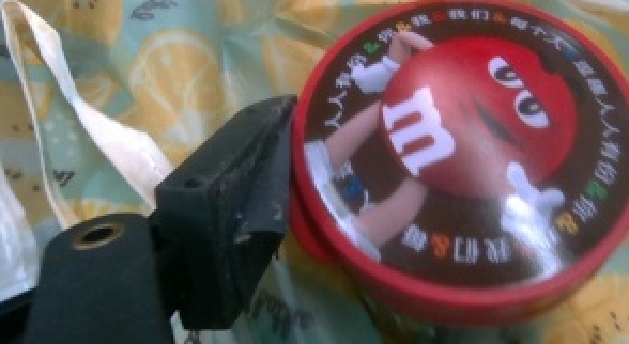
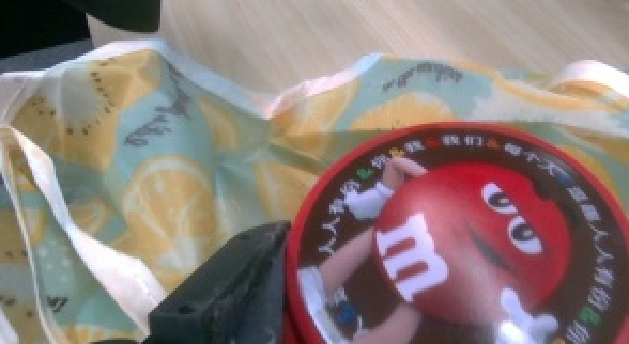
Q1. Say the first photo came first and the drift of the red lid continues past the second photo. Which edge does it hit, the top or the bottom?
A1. the bottom

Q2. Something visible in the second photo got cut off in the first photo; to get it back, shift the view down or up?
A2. up

